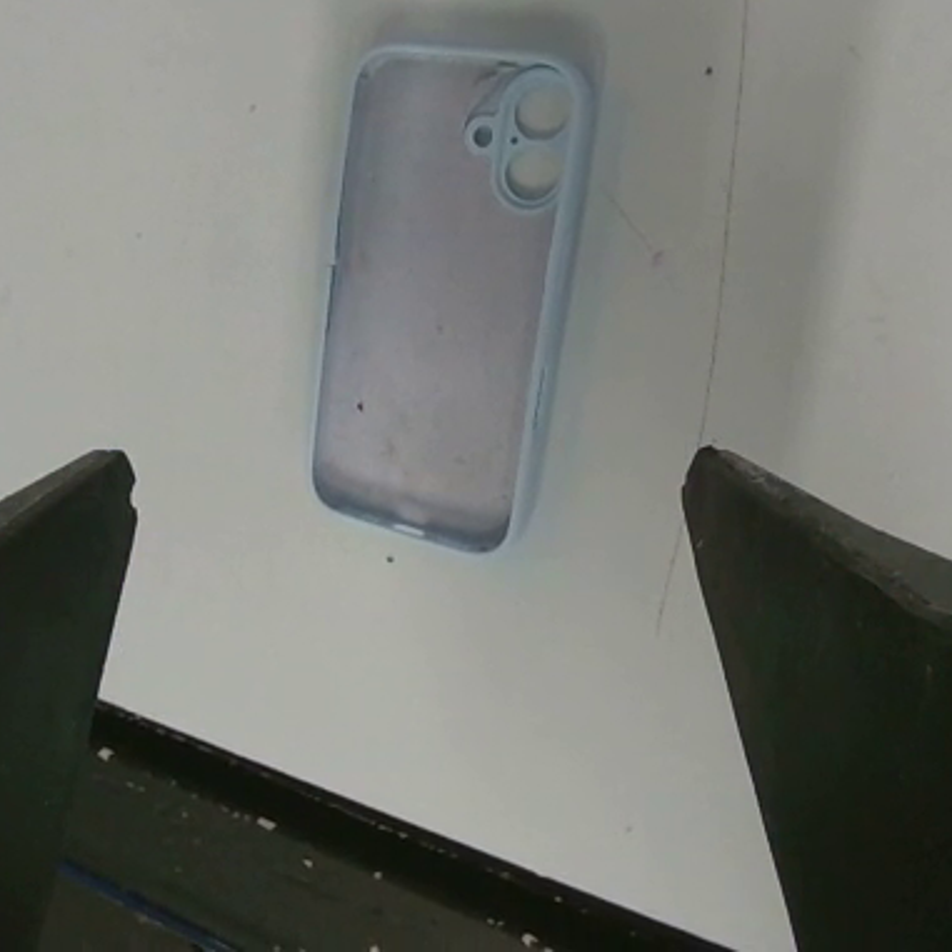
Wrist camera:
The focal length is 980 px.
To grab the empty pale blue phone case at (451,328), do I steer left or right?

Hmm, right.

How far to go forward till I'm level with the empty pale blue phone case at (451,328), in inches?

Approximately 4.6 inches.

